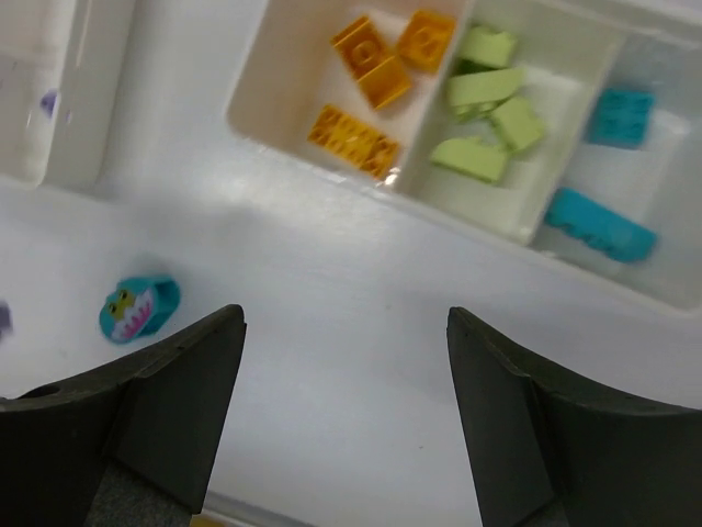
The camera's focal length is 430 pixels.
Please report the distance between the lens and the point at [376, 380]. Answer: 33.9 centimeters.
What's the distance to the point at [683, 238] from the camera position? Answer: 24.5 centimeters.
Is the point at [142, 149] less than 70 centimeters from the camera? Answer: Yes.
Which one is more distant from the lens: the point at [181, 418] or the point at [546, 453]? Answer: The point at [181, 418].
